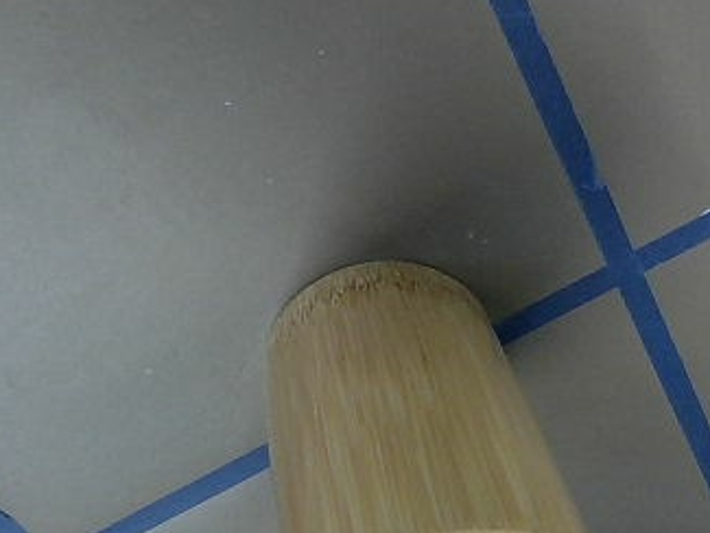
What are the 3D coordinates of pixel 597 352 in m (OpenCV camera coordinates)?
(0.086, 0.030, 0.356)

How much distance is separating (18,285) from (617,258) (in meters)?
0.19

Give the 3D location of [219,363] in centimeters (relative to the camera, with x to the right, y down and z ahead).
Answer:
(-4.5, 3.3, 33.9)

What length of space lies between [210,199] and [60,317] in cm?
6.3

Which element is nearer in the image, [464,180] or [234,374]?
[464,180]

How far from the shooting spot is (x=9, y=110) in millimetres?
290

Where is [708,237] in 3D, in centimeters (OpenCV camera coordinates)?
(11.8, -1.0, 33.9)

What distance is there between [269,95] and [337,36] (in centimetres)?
2.6

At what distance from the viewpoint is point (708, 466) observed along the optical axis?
0.39 meters

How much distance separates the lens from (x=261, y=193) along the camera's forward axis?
12.26 inches

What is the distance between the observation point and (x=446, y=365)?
0.28 meters

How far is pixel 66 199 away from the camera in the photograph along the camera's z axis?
0.30 m

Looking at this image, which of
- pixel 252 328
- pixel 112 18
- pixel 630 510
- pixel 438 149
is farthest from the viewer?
pixel 630 510

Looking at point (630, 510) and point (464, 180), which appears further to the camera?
point (630, 510)

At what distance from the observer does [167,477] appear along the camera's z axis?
0.36 metres

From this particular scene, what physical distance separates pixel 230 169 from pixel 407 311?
6.8 centimetres

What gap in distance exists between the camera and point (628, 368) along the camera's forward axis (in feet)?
1.19

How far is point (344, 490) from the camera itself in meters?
0.24

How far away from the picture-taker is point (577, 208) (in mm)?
328

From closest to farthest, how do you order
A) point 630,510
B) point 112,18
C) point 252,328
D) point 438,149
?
point 112,18
point 438,149
point 252,328
point 630,510

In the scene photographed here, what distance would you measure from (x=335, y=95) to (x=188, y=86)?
1.65 inches

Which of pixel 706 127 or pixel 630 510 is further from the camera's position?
pixel 630 510

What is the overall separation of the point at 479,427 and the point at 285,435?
0.188 ft
